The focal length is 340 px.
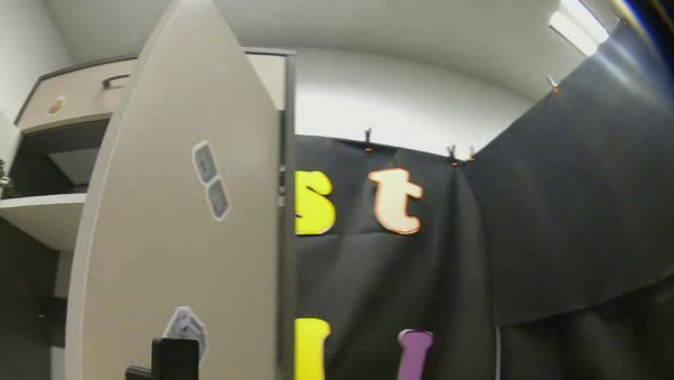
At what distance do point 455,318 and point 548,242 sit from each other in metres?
0.378

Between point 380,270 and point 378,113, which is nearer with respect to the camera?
point 380,270

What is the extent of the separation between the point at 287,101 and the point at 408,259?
1.908ft

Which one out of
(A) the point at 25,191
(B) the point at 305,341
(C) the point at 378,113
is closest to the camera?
(A) the point at 25,191

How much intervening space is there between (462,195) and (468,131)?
529 millimetres

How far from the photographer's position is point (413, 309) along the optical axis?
0.830 metres

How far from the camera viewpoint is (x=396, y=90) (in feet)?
4.962

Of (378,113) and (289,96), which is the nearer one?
(289,96)

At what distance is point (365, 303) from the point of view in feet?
2.581

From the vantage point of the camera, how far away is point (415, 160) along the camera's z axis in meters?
1.096

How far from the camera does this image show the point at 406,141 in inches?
50.71

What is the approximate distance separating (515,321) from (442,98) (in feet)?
3.949

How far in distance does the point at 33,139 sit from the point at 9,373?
529mm

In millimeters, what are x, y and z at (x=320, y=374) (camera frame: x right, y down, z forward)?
(-27, 470, 665)

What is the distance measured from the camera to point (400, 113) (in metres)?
1.398

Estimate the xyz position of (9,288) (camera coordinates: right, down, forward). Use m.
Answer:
(-0.603, 0.138, 0.374)

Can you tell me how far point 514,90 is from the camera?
6.197ft

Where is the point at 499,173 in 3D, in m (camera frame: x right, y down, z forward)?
(0.540, -0.110, 1.027)

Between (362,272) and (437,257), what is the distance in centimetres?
25.4

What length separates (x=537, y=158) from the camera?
0.880m

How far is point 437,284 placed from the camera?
89.6 cm

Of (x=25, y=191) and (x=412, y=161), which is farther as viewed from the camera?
(x=412, y=161)

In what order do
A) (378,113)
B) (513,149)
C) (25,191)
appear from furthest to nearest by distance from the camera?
1. (378,113)
2. (513,149)
3. (25,191)
